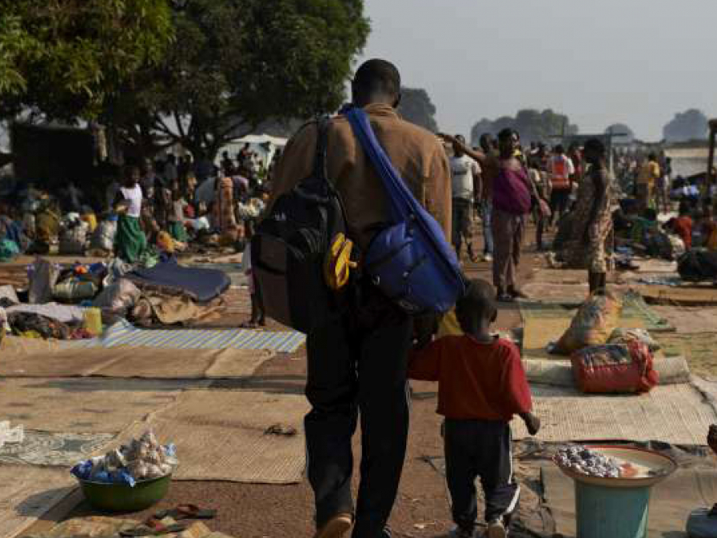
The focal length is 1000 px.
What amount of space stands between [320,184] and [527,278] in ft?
32.7

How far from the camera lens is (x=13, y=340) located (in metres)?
8.70

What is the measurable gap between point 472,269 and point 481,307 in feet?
33.8

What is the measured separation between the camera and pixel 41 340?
897cm

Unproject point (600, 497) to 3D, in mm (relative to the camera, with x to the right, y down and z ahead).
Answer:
(969, 915, 3974)

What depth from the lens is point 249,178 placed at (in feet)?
86.2

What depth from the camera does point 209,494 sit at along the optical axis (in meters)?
5.00

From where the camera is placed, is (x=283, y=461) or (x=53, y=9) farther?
(x=53, y=9)

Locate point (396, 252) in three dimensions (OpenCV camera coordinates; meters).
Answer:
(0.14, -0.06, 3.61)

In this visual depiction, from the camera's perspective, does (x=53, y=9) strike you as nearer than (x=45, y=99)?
Yes

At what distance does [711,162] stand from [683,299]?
11.7 meters

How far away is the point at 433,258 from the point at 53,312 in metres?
6.98

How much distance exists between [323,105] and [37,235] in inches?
515

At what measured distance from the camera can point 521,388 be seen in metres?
3.98

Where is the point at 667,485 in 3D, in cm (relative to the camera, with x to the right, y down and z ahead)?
(154, 108, 495)

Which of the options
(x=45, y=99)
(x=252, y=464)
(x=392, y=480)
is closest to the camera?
(x=392, y=480)

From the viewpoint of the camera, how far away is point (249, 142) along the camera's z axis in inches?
1648

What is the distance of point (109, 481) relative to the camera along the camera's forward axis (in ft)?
15.2

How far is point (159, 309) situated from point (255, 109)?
1961cm

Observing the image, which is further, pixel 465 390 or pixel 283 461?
pixel 283 461

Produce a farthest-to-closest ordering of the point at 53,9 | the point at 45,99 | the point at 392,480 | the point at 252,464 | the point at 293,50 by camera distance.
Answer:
the point at 293,50 → the point at 45,99 → the point at 53,9 → the point at 252,464 → the point at 392,480

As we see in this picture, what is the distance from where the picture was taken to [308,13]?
95.8 feet

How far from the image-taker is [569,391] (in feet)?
22.8
